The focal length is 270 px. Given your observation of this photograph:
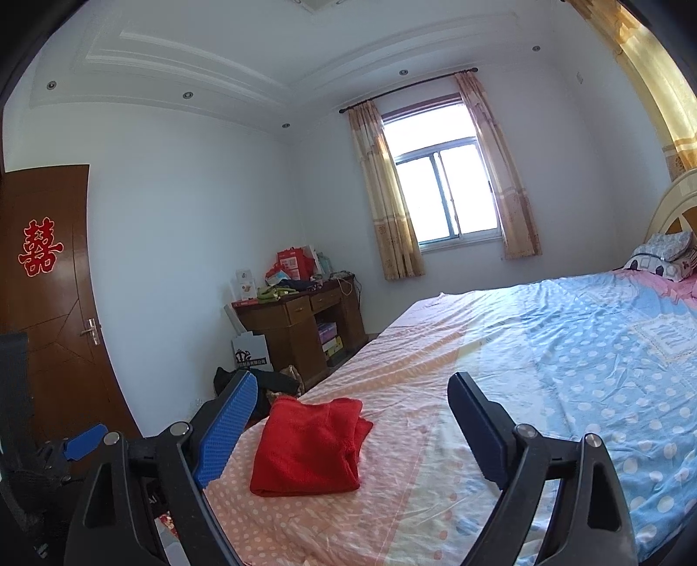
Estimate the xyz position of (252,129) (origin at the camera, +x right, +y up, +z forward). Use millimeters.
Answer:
(-1067, 1800, 2325)

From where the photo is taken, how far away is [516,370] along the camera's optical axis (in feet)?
1.77

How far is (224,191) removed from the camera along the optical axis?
2.03 m

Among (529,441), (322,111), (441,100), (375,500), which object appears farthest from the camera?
(322,111)

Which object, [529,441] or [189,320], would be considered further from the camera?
[189,320]

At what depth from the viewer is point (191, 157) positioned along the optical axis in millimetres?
1721

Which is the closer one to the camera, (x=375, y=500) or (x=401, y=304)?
(x=375, y=500)

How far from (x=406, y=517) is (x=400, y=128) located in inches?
111.98

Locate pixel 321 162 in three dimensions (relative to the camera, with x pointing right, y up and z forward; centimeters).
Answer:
(-32.8, 147.8, 265.4)

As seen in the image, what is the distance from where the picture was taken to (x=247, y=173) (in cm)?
227.4

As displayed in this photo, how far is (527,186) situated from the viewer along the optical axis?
5.751 ft

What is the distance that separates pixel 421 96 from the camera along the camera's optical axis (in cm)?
201.5

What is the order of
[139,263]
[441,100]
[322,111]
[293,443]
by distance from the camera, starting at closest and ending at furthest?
[293,443] < [139,263] < [441,100] < [322,111]

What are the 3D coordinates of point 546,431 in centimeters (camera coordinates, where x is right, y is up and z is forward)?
(32.3, -22.3, 31.4)

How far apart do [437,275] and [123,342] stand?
99.96 inches

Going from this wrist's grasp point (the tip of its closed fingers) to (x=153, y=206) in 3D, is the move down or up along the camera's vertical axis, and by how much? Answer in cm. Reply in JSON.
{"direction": "up", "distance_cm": 68.9}

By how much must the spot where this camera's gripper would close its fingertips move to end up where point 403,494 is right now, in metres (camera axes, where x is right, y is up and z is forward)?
(0.073, -0.246, 0.173)

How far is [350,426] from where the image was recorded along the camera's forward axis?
1.426 ft

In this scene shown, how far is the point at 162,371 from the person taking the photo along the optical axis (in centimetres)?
142.1

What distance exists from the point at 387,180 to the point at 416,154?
1.330ft

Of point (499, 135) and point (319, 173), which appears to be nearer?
point (499, 135)

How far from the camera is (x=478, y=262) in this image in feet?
7.08

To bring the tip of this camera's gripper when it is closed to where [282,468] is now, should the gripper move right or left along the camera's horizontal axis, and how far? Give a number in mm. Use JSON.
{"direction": "left", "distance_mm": 111}

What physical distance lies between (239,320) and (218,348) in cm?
29.5

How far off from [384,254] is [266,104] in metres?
1.92

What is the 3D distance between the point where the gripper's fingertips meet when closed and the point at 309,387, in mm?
1949

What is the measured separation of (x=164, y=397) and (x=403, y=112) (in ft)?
10.33
